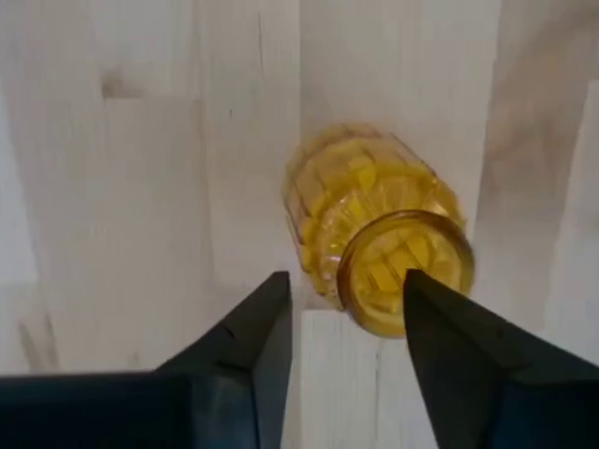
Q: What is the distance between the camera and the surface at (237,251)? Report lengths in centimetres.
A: Around 22cm.
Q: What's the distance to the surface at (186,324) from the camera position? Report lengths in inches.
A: Close to 9in.
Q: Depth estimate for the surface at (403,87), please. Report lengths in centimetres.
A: Depth: 19cm.
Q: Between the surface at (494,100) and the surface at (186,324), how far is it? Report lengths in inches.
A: 8in
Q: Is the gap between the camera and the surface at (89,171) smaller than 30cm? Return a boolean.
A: True
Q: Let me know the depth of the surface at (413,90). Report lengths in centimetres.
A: It's 19cm away.
